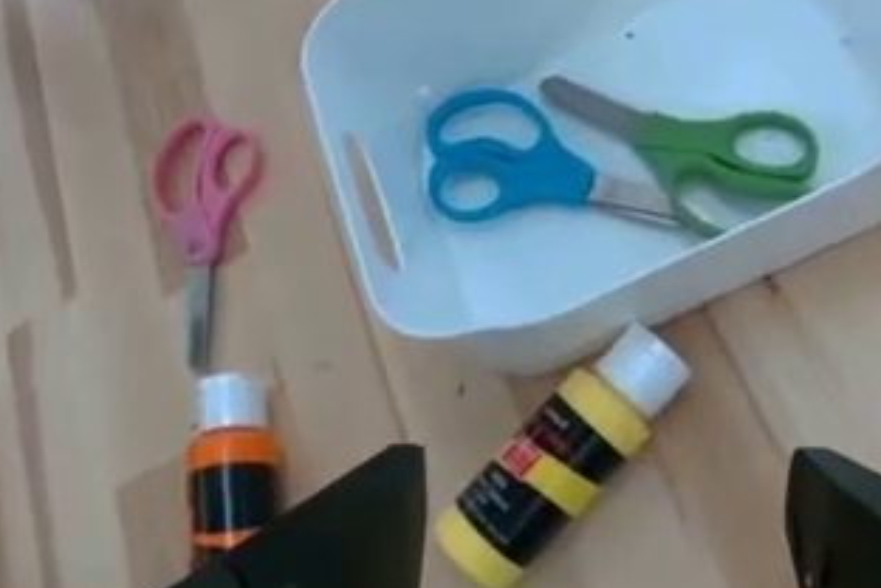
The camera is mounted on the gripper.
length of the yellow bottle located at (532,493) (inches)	3.9
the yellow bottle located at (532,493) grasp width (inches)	1.2
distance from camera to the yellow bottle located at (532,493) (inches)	11.7
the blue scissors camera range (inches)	14.0
